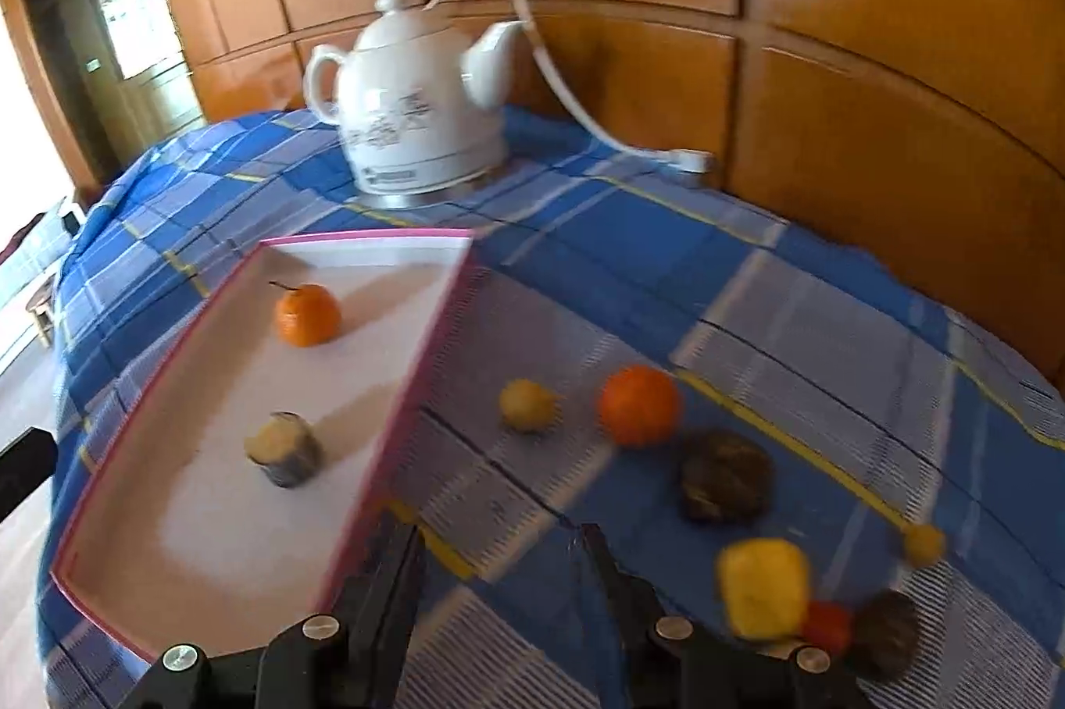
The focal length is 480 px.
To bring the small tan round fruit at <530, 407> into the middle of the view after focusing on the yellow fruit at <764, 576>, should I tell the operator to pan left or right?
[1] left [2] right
[1]

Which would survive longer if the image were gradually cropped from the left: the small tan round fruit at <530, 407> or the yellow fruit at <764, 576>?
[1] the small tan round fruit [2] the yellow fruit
[2]

